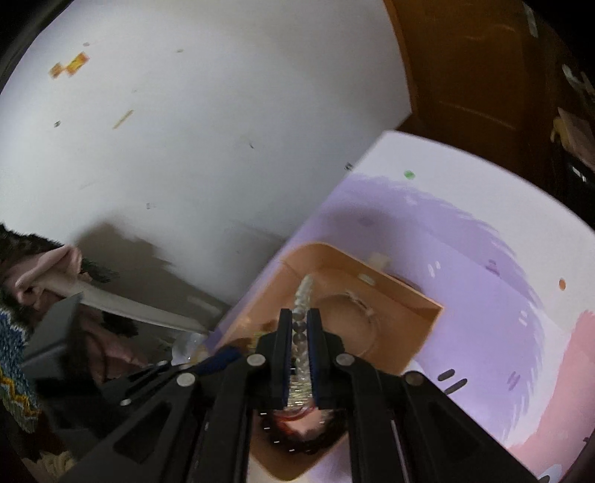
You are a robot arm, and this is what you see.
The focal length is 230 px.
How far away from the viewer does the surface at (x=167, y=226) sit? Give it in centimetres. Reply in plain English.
The surface at (x=167, y=226) sits 62.5 cm from the camera.
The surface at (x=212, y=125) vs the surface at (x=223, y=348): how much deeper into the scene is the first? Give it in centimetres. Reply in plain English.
Compared with the surface at (x=223, y=348), the surface at (x=212, y=125) is farther from the lens by 37.6 cm.
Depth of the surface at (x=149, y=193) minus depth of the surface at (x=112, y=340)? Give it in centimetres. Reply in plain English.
With the surface at (x=112, y=340) set to zero depth, the surface at (x=149, y=193) sits at 17.1 cm.
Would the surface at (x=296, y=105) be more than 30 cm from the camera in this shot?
Yes.
